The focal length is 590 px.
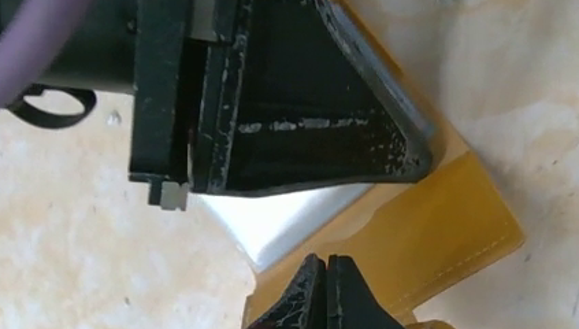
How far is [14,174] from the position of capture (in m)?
0.337

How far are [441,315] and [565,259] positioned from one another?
50mm

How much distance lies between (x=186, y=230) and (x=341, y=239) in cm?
8.7

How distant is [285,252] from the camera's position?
9.67 inches

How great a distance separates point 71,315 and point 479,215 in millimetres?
222

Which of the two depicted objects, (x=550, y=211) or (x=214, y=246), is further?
(x=214, y=246)

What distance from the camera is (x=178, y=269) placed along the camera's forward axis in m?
0.280

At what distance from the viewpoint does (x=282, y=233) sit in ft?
0.806

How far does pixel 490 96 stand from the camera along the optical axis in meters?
0.214

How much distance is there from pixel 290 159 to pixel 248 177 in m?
0.015

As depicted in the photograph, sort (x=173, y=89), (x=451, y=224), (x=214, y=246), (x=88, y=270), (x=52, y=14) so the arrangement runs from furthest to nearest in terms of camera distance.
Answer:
(x=88, y=270) > (x=214, y=246) > (x=451, y=224) > (x=173, y=89) > (x=52, y=14)

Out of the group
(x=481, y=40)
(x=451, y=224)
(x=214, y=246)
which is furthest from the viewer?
(x=214, y=246)

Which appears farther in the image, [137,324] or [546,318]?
[137,324]

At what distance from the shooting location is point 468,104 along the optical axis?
0.217 m

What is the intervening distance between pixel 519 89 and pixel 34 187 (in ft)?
0.828

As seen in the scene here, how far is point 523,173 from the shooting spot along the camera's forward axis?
206 millimetres

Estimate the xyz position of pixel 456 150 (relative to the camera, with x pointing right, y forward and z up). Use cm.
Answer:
(6.2, 21.6, 0.5)

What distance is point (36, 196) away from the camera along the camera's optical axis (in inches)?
12.91

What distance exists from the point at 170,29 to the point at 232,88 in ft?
0.080

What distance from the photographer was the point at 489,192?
192 millimetres

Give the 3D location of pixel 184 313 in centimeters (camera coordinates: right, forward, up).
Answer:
(-4.8, 27.7, -6.9)

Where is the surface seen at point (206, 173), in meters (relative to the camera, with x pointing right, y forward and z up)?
(-0.023, 0.172, -0.003)

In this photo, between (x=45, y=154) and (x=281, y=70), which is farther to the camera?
(x=45, y=154)
